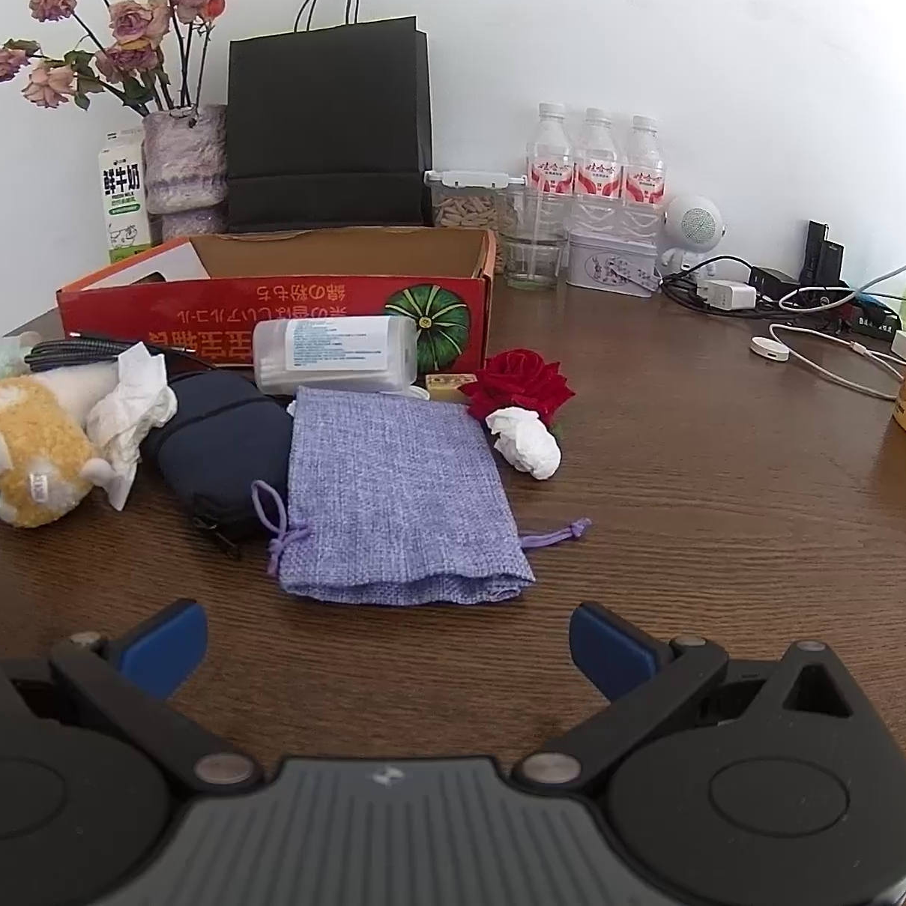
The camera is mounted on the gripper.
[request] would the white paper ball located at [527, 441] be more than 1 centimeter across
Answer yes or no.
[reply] yes
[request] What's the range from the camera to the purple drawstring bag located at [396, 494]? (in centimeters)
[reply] 22.7 centimeters
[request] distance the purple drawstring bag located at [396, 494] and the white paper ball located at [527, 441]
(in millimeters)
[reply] 72 millimeters
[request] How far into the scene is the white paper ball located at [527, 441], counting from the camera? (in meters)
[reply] 0.256 meters
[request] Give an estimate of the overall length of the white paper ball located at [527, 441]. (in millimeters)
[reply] 41 millimeters
